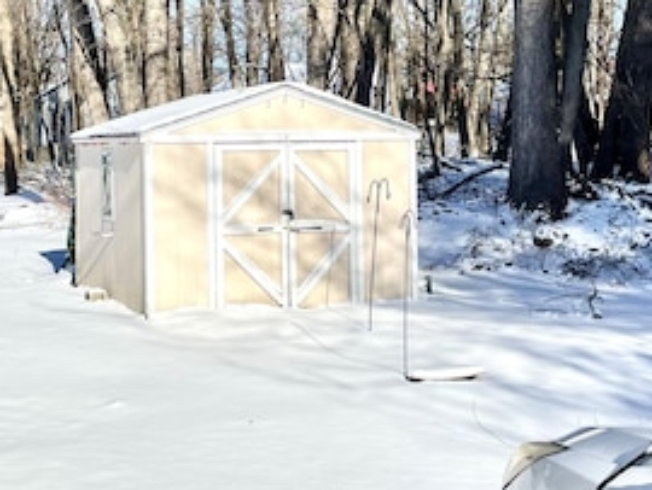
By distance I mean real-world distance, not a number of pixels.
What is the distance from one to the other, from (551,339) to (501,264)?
515cm

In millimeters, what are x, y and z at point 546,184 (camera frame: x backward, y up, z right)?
(-16391, 919, 3279)

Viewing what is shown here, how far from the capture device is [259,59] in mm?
34874

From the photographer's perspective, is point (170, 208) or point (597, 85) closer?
point (170, 208)

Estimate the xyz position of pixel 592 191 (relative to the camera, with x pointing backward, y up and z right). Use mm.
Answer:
(-17370, 857, 4183)

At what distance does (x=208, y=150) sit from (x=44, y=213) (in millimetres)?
14265

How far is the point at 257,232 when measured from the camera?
40.1 ft

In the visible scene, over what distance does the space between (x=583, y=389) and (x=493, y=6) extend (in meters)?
28.3

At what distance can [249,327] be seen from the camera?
1136cm

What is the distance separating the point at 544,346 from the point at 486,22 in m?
24.1

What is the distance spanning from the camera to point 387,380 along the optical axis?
8.79m

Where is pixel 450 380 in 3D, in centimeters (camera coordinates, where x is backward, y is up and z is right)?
(-874, -107, 98)

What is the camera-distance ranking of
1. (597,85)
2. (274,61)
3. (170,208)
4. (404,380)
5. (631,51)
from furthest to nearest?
(597,85), (274,61), (631,51), (170,208), (404,380)

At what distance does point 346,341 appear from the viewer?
10593mm

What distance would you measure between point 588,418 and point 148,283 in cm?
555

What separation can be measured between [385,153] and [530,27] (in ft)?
16.1

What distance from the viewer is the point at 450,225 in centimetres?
1702

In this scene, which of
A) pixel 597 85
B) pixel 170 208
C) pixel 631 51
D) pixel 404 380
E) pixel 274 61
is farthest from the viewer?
pixel 597 85

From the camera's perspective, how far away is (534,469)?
3.10m

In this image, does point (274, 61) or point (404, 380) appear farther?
point (274, 61)

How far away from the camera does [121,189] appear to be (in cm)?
1259

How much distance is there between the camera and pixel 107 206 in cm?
1328
